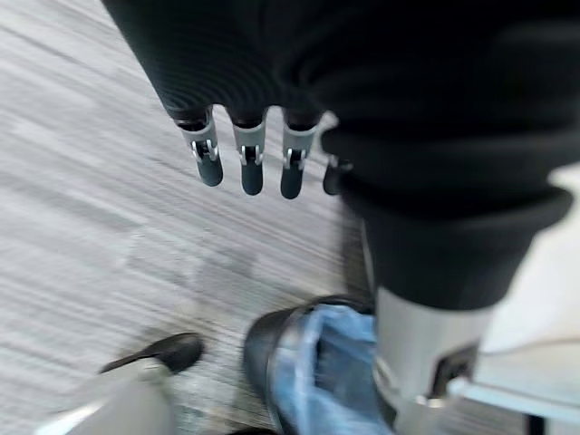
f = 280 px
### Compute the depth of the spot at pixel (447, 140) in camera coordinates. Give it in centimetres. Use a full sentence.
Measured from the camera, the spot at pixel (447, 140) is 4.7 cm away.

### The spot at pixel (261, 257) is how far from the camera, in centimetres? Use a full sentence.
The spot at pixel (261, 257) sits 58.6 cm from the camera.

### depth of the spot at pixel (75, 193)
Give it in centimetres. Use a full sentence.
From where the picture was taken, the spot at pixel (75, 193) is about 51.2 cm away.

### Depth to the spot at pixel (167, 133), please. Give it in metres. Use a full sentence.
The distance between the lens and the spot at pixel (167, 133) is 0.575 m.

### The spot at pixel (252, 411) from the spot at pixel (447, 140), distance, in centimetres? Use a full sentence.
The Euclidean distance from the spot at pixel (252, 411) to the spot at pixel (447, 140) measures 61.2 cm.

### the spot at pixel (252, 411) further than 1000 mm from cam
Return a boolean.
false

